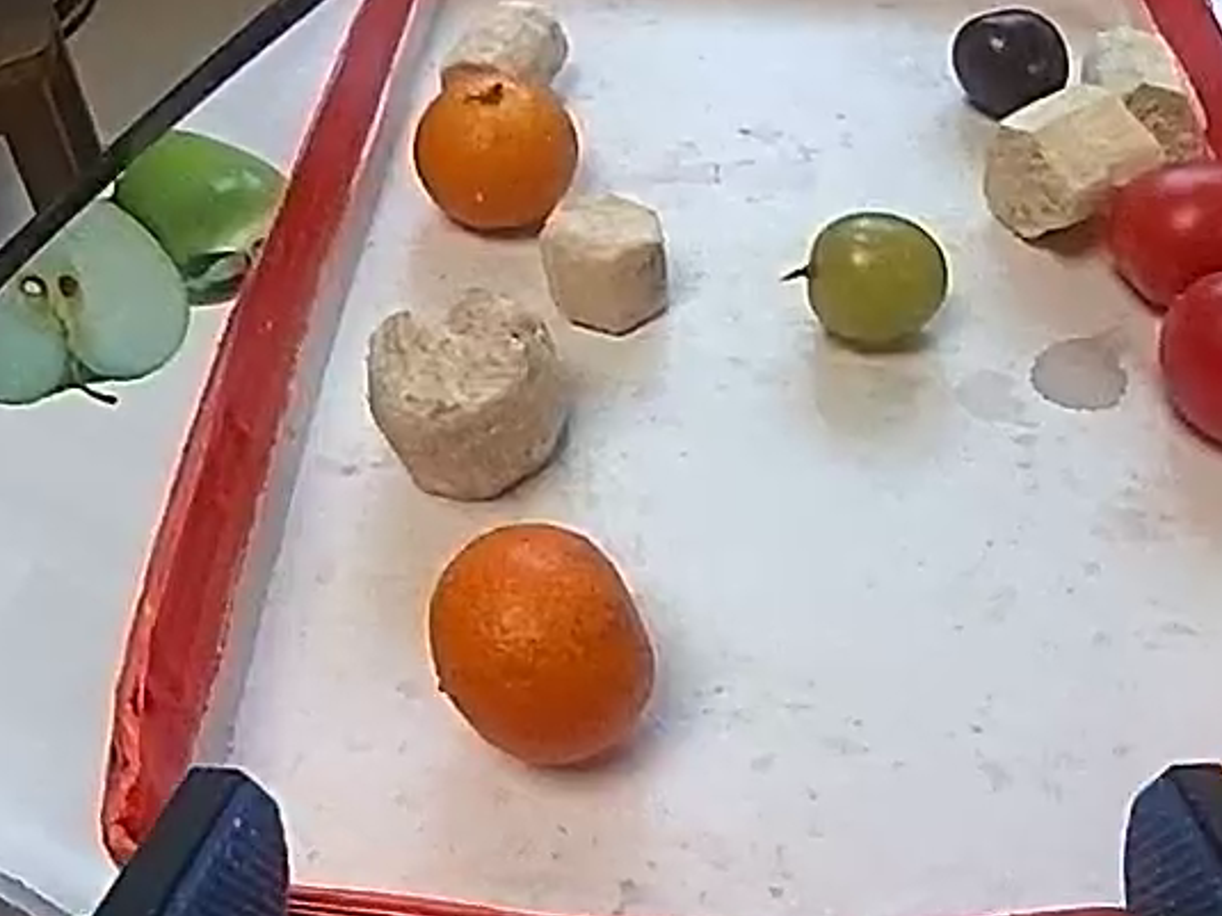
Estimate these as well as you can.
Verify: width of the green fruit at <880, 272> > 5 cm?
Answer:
No
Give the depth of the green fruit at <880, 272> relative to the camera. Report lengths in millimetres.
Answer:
Roughly 270 mm.
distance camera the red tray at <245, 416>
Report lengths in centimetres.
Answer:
Maybe 24.2 cm.
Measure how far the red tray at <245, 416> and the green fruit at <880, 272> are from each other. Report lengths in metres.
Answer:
Looks like 0.122 m.
